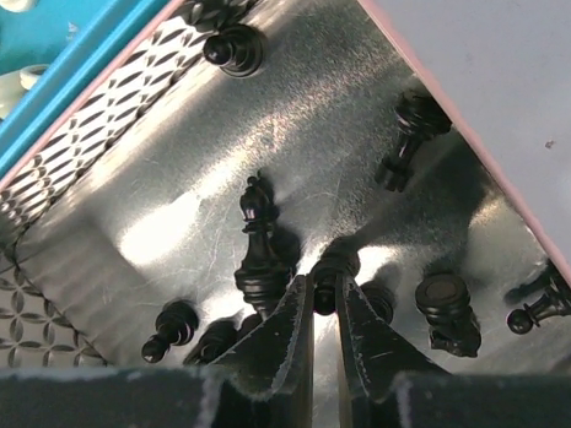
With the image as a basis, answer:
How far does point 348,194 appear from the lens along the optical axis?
6.36 inches

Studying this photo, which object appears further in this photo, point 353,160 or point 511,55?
point 353,160

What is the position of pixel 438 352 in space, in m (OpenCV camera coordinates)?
(0.056, 0.051, 0.170)

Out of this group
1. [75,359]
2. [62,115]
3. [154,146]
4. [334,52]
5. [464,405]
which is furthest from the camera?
[75,359]

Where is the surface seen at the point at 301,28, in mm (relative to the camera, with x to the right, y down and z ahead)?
(5, -57, 148)

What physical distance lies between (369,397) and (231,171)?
5.26 inches

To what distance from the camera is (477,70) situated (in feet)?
0.46

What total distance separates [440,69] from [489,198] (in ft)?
0.14

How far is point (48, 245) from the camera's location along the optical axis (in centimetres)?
19.6

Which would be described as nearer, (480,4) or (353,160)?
(480,4)

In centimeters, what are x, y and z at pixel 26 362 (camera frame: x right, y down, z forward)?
(-9.5, 5.5, 18.2)

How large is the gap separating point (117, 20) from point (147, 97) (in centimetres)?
5.2

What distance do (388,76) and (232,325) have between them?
0.356 ft

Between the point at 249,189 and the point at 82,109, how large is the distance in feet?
0.18

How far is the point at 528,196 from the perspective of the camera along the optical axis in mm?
147

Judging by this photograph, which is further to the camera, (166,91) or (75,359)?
(75,359)

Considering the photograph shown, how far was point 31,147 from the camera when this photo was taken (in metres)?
0.13

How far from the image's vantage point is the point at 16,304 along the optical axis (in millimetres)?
193

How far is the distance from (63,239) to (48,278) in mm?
20

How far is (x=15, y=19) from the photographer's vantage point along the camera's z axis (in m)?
0.17

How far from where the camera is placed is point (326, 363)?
0.601 ft

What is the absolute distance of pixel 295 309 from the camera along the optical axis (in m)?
0.11

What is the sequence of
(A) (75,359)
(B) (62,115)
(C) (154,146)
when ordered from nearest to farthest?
1. (B) (62,115)
2. (C) (154,146)
3. (A) (75,359)
